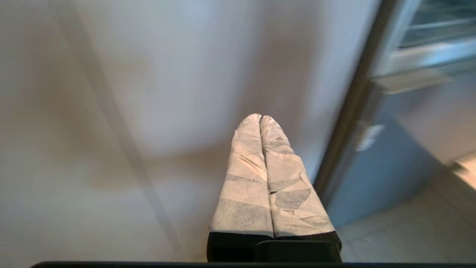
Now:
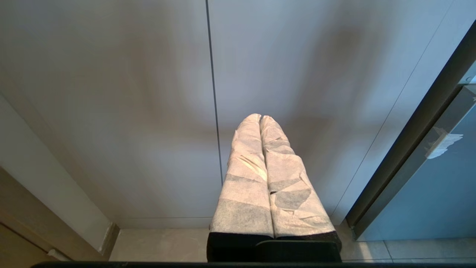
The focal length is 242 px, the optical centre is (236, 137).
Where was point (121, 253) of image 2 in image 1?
out of view
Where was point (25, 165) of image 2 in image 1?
out of view
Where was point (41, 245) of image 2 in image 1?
out of view
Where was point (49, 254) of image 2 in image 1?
out of view
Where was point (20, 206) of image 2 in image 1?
out of view
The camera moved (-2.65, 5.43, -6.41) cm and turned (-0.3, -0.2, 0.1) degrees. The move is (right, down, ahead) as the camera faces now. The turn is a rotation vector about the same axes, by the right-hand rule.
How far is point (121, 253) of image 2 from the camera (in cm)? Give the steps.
In image 1: out of view, so can't triangulate
Depth: about 100.8 cm
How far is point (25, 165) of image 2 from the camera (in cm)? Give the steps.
In image 1: out of view, so can't triangulate
Depth: about 59.6 cm
